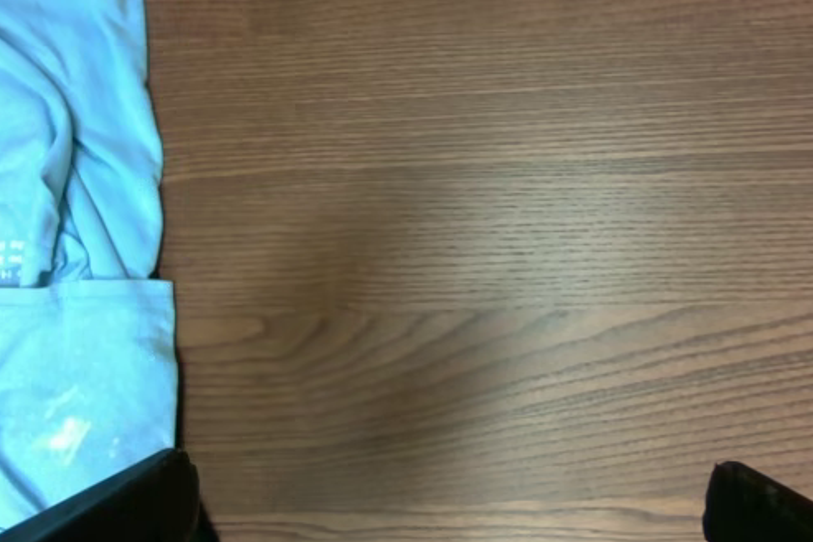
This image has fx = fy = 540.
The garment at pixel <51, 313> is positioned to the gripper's left.
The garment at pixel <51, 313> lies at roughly 30 centimetres from the camera.
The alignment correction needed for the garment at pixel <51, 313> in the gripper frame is 23 centimetres to the left and 7 centimetres down.
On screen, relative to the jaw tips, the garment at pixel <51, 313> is higher.
